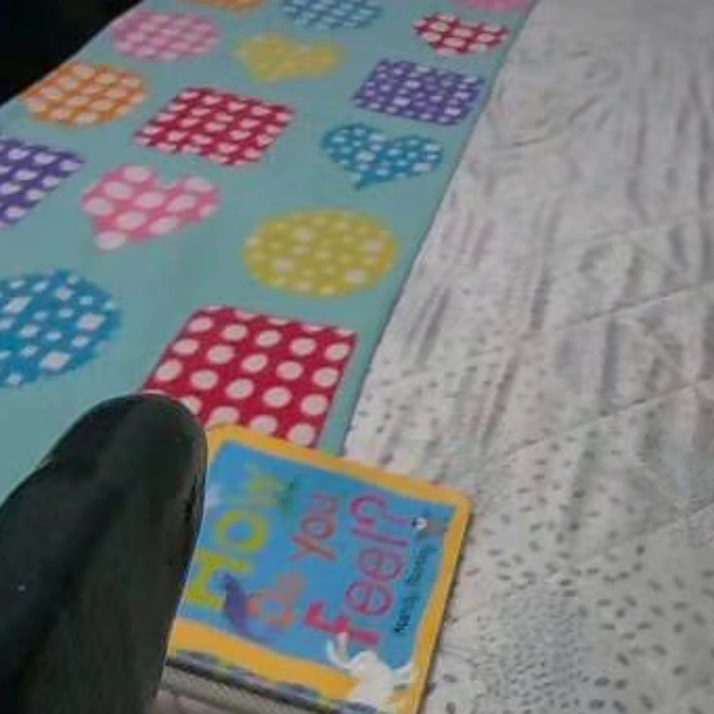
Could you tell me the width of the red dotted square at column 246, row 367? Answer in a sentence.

It's about 5.2 in across.

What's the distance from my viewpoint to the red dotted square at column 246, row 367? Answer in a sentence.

The camera is 25.1 in from the red dotted square at column 246, row 367.

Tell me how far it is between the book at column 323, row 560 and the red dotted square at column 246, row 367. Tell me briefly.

About 7.3 in apart.

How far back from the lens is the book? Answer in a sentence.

I'd say 20.4 in.

